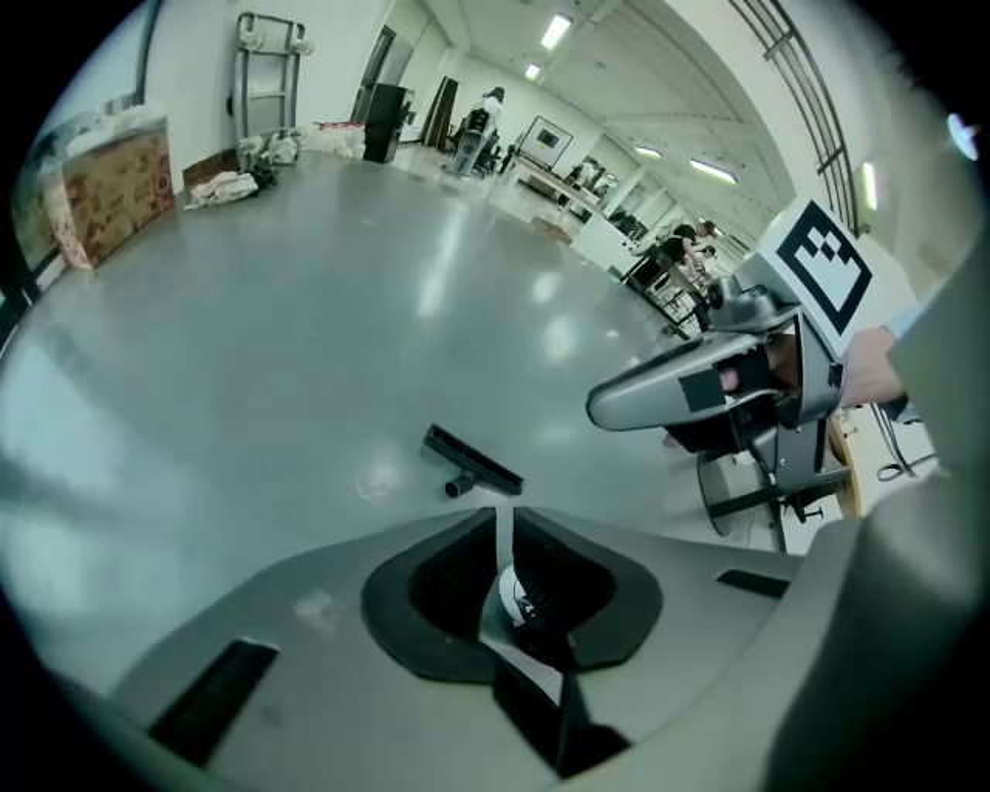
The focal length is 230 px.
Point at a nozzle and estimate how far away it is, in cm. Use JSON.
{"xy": [474, 460], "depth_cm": 49.9}
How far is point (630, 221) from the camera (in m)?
5.800
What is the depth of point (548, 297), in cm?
114.6
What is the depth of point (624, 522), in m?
0.631
